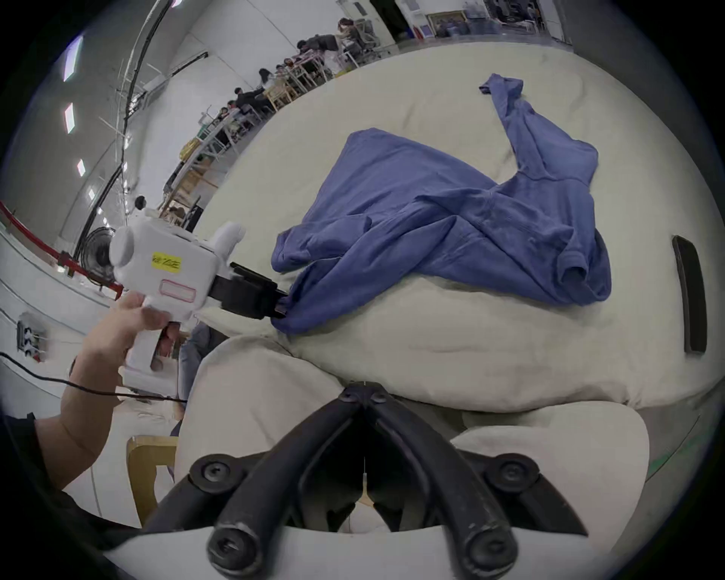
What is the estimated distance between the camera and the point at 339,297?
245mm

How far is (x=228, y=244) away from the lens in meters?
0.190

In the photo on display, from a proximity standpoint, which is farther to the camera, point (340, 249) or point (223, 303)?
point (340, 249)

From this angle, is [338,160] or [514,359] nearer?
[514,359]

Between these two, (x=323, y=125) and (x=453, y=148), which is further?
(x=323, y=125)

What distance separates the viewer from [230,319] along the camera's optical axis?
37.7 centimetres

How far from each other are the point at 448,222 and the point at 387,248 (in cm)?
7.2

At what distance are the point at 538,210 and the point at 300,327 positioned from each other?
1.018 feet

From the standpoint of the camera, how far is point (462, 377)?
6.44 inches

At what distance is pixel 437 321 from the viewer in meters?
0.194

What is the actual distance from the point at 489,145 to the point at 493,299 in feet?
0.779

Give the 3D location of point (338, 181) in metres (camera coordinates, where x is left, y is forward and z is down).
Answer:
(0.042, 0.336, -0.187)

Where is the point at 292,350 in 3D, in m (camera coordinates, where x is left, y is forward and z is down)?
(0.094, 0.271, 0.081)

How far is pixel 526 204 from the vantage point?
0.582 feet

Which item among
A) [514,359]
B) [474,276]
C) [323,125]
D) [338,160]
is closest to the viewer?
[514,359]

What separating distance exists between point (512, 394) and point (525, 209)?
7.08 inches

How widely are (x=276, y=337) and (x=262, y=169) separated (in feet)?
2.014

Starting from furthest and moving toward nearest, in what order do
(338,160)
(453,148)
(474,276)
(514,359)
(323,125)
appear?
1. (323,125)
2. (338,160)
3. (453,148)
4. (474,276)
5. (514,359)

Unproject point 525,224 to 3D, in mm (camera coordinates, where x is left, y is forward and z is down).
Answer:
(-163, 167, -66)

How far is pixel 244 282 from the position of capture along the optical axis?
197mm

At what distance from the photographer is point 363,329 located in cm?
23.0

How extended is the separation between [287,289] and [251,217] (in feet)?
1.012

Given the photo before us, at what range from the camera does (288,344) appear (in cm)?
27.8
